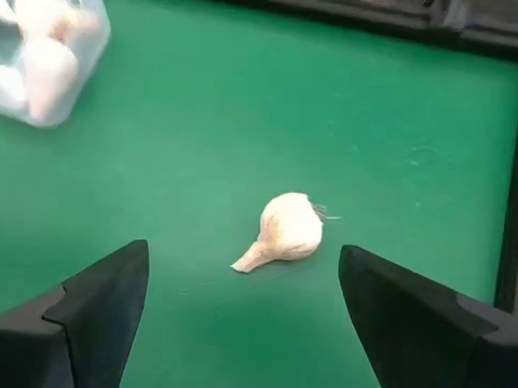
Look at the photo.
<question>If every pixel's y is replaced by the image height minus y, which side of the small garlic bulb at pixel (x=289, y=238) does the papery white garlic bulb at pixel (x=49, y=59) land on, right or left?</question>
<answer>left</answer>
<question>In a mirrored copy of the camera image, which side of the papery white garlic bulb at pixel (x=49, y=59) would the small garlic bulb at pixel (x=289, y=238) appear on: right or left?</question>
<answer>left</answer>
